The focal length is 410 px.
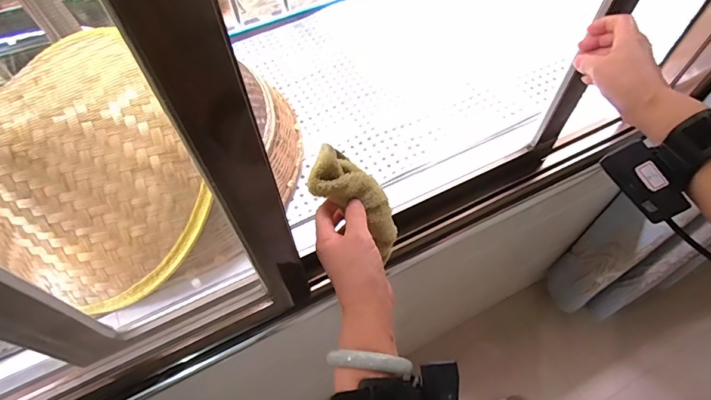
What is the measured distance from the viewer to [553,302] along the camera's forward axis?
3.951ft

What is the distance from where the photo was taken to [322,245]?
14.79 inches

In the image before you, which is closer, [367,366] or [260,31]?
[367,366]

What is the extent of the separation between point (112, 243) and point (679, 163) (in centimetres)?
61.1

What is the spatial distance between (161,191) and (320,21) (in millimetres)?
593

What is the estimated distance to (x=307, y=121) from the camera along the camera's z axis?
776 mm

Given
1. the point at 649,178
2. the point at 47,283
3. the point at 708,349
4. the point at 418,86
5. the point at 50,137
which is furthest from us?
the point at 708,349

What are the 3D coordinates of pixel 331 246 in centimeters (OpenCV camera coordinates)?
(-2.1, 4.1, 36.3)

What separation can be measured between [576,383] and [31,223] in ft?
4.285

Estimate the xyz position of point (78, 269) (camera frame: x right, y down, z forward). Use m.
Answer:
(-0.360, 0.090, 0.529)

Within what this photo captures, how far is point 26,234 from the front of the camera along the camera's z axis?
1.653ft

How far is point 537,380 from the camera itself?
1.166m

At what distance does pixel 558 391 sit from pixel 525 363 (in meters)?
0.107

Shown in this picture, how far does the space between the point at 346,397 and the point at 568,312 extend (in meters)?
1.104

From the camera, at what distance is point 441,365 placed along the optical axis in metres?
0.319

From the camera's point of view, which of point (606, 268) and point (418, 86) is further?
point (606, 268)

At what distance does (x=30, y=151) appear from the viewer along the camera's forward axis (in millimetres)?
459

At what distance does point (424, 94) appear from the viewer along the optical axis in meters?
0.809

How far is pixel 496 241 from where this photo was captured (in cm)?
116.9

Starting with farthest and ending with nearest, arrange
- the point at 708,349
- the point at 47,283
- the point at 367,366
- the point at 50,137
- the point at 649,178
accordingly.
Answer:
1. the point at 708,349
2. the point at 47,283
3. the point at 50,137
4. the point at 649,178
5. the point at 367,366

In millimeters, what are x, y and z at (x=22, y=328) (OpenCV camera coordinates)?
(-299, 116, 366)

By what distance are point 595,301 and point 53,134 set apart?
126.3cm
